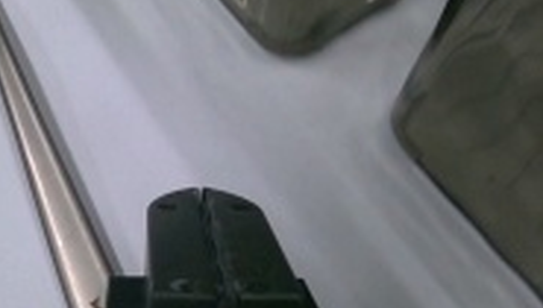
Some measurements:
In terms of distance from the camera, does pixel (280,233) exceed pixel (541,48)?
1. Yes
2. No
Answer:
1. Yes
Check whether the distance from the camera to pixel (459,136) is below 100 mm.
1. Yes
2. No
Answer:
2. No
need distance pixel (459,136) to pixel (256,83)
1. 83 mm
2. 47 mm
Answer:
2. 47 mm
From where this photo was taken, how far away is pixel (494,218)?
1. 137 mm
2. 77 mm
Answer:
1. 137 mm
